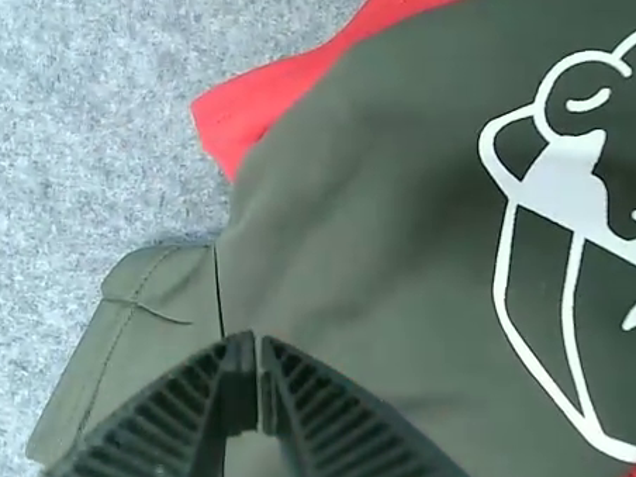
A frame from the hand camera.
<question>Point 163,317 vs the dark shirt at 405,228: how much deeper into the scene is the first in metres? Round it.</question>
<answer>~0.04 m</answer>
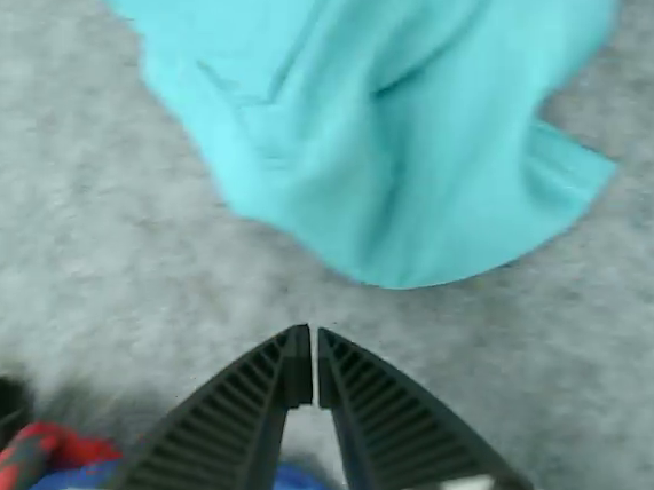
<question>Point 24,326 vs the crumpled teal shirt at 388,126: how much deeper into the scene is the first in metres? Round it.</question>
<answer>~0.07 m</answer>
